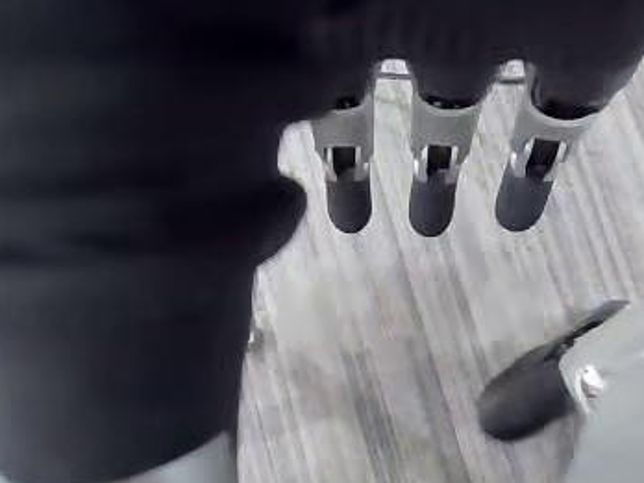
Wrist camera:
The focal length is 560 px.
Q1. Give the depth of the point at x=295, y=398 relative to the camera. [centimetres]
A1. 62.4 centimetres

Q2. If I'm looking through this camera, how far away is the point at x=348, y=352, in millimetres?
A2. 615 millimetres

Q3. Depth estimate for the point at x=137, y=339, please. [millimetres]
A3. 65 millimetres

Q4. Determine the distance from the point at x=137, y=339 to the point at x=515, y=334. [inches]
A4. 21.5 inches

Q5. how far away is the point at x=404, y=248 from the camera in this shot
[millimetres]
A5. 620 millimetres

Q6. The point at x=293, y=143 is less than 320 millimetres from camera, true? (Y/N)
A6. N

